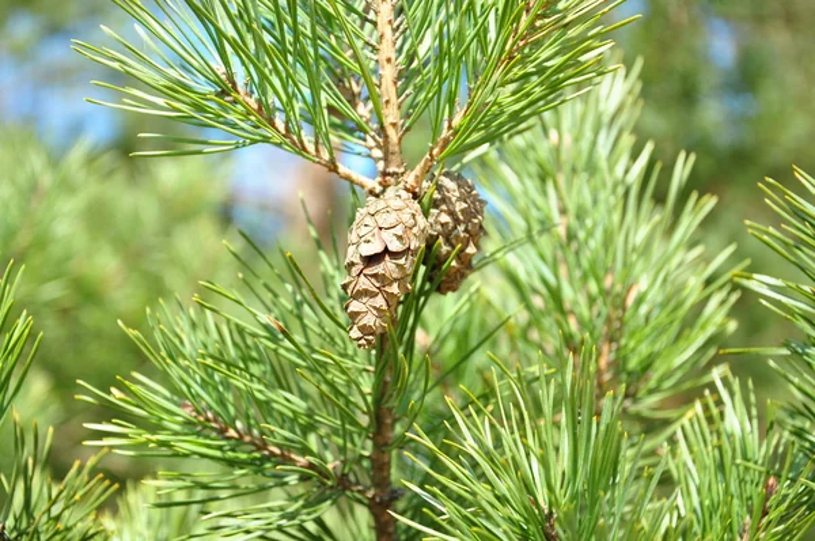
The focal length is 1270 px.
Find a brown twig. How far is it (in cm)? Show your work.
Pixel: (272, 449)
Endpoints: (181, 407), (371, 495)
Apparent size = √((371 − 181)² + (495 − 407)²) = 209 px
Actual size ≈ 6.0 cm
Depth = focal length × actual size ÷ apparent size = 1270 × 6.0 ÷ 209 = 36.5 cm
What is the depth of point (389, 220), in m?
0.32
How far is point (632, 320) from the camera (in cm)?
43.9
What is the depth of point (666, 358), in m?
0.43
